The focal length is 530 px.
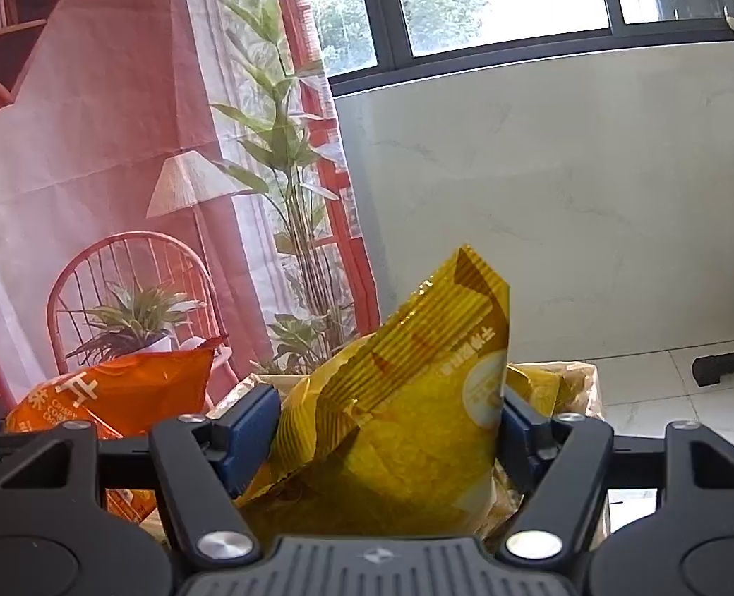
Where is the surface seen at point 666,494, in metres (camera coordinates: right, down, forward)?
(0.043, 0.029, 0.063)

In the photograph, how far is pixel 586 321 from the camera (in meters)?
1.65

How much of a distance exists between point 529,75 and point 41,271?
1380 mm

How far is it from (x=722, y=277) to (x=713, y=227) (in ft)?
0.58

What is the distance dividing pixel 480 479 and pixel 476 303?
0.04 meters

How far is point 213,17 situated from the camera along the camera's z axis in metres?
1.11

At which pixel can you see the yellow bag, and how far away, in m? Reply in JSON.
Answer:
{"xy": [402, 432], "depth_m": 0.111}

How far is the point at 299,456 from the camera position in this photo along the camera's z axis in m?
0.12

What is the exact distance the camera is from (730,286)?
4.735 ft

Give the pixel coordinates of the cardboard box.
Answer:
(582, 389)

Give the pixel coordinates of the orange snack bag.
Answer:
(113, 403)

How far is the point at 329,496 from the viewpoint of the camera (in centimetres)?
11.6

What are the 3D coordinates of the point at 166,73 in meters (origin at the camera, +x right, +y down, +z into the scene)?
(-0.456, -0.501, 1.052)

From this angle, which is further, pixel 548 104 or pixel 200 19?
pixel 548 104

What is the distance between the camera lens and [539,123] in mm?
1452

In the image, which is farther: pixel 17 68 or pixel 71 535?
pixel 17 68

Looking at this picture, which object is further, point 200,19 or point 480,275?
point 200,19

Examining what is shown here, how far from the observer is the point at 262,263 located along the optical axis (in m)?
1.30

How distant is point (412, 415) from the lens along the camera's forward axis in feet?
0.36

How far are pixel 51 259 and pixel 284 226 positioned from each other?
59.9 centimetres
